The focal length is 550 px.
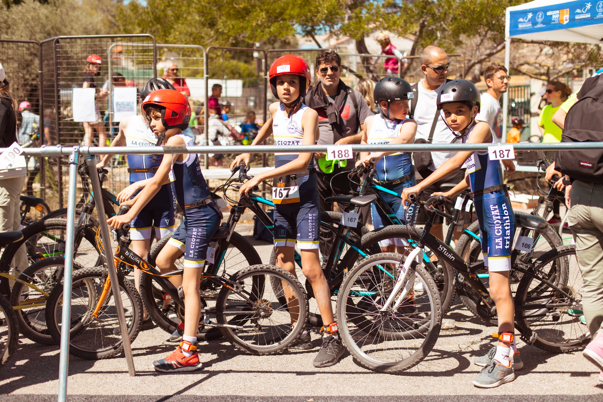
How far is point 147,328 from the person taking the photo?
4727 millimetres

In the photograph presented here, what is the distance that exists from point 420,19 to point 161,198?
1301 centimetres

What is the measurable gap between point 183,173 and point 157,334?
1.49 m

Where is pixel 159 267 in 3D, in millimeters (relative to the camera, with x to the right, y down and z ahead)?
(-1075, 507, 4211)

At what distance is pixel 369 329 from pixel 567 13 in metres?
6.70

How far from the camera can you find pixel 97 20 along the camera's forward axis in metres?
26.3

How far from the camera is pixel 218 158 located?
11766 mm

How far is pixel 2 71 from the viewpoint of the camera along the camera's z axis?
4676 mm

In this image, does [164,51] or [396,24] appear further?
[164,51]

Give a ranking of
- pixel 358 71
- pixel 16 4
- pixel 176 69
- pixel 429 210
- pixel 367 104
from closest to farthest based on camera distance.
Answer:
pixel 429 210 → pixel 367 104 → pixel 176 69 → pixel 358 71 → pixel 16 4

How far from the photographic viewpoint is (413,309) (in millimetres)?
4211

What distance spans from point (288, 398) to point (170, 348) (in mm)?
1255

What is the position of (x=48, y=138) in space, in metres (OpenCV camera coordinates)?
(-4.19, -1.03, 9.17)

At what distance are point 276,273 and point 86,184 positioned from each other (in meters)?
1.49

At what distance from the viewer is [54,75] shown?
812 centimetres

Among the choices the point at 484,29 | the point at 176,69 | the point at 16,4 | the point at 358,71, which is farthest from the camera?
the point at 16,4

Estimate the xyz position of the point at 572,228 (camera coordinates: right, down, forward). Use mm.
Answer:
(1788, 182, 3660)

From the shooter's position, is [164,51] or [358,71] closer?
[358,71]

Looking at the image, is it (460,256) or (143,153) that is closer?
(143,153)

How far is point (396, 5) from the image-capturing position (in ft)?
57.7

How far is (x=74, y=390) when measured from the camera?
3.59 meters

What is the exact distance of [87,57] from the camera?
8.35m

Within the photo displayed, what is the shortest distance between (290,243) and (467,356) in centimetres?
156
